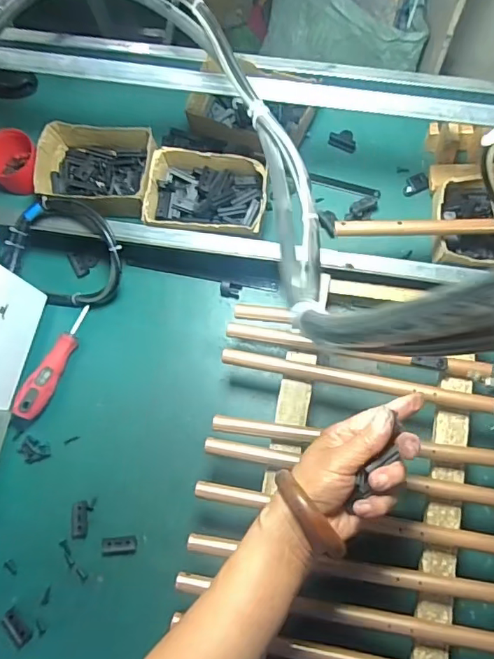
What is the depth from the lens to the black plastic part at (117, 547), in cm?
54.5
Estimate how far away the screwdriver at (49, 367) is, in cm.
58.6
